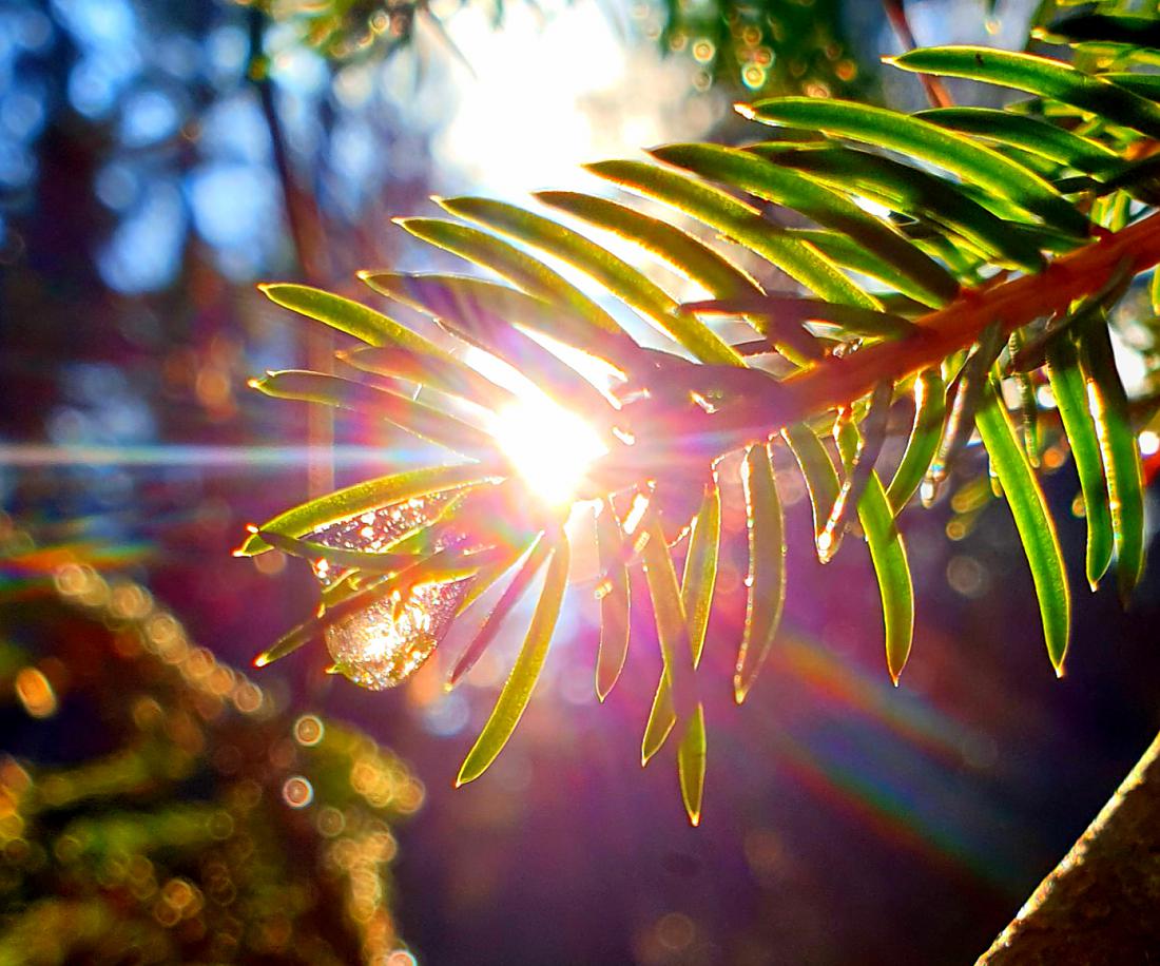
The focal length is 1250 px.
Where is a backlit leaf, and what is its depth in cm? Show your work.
Location: (927, 149)
Edge pixels: (742, 107), (1087, 221)
Size in the image = sqrt((1087 - 742)^2 + (221 - 107)^2) = 363 px
True size ≈ 1.5 cm
Distance from the camera = focal length * true size / size in the image = 1250 * 1.5 / 363 = 5.2 cm
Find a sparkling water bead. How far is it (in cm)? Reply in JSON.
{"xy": [393, 635], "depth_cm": 5.0}
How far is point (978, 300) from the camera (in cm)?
5.1
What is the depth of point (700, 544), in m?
0.05
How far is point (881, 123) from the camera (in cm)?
5.2
